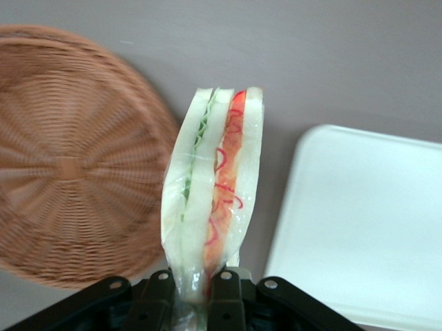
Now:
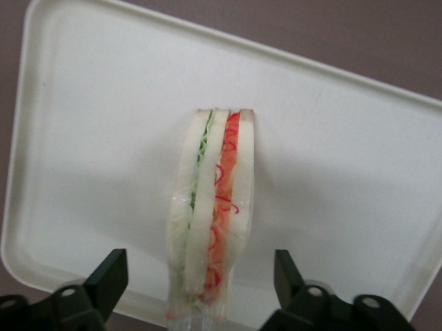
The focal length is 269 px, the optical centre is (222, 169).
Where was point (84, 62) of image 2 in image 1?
[328, 165]
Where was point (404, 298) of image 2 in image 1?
out of view
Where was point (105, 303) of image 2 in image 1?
on the gripper
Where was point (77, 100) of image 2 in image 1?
[320, 189]
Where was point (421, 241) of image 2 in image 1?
out of view
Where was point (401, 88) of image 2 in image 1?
out of view
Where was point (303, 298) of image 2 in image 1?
on the gripper
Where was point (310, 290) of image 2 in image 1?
on the gripper
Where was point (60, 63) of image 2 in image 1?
[310, 167]
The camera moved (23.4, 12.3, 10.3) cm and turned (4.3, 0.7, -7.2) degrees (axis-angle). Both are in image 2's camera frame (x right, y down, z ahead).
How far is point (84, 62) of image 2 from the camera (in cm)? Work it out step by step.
In image 1: (328, 165)
Lens distortion: small
Corrected for the turn = (328, 165) rotated by (-4.3, -0.7, 7.2) degrees = (323, 198)
Disparity in x = 323 - 84 = 239 px
Pixels from centre = 323 - 222 = 101 px
Depth = (focal length × move right - pixels from centre × move ahead) / disparity = (269 × 23.4 - 101 × 10.3) / 239 = (6294.6 - 1040.3) / 239 = 5254.3 / 239 = 22.0 cm
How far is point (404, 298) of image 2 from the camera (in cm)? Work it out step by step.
In image 1: out of view, so can't triangulate
Depth ≈ 24.5 cm
